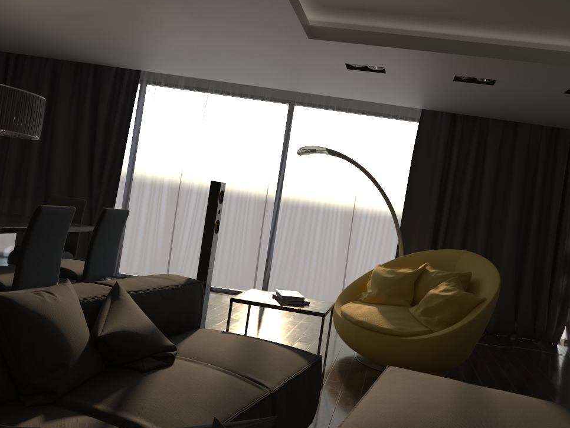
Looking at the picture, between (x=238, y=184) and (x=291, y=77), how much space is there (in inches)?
68.4

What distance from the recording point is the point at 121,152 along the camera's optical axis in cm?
664

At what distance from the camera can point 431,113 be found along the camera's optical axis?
5.93 m

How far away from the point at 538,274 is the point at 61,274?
16.3 ft

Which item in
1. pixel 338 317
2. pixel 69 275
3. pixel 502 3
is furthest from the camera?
pixel 338 317

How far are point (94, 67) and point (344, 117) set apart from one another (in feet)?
10.2

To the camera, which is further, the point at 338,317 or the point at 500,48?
the point at 338,317

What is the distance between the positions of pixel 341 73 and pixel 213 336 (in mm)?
3024

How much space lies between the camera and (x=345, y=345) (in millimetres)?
4712

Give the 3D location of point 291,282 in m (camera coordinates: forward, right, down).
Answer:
(6.48, 0.08, 0.85)

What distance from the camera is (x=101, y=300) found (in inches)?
95.2

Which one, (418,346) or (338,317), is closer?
(418,346)

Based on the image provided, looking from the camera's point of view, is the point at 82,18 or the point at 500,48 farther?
the point at 82,18

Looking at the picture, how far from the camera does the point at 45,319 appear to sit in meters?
1.88

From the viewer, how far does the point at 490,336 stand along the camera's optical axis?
5.91 metres

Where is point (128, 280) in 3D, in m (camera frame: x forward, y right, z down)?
(2.78, -0.80, 0.34)

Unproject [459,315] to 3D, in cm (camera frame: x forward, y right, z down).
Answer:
(382, 132, 77)

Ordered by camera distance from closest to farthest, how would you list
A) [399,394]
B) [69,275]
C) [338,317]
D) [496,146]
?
[399,394] → [69,275] → [338,317] → [496,146]

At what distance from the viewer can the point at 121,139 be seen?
21.8ft

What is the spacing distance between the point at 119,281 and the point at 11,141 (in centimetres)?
477

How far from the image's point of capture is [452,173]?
5849mm

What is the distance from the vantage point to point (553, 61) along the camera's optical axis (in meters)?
3.65

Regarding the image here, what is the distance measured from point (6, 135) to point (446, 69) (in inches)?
143
